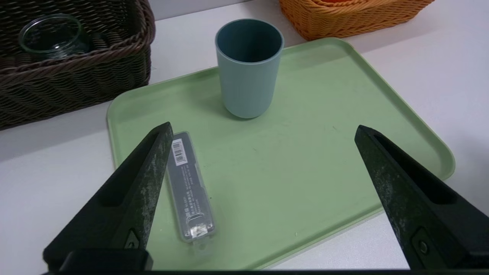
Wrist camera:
1. Measure the width of the slim dark grey case at column 189, row 187 from the image.
Roughly 1.4 in.
2. How wide does the blue-grey tumbler at column 248, row 68 measure?
I'd estimate 2.5 in.
3. Guess how far the green tray at column 306, row 179 is from the lens.
Estimated at 11.3 in.
4. How far is the slim dark grey case at column 189, row 187 away from the blue-grey tumbler at column 248, row 68?
They're about 5.4 in apart.
5. Estimate the camera's range to the blue-grey tumbler at column 248, row 68.
9.5 in, roughly.
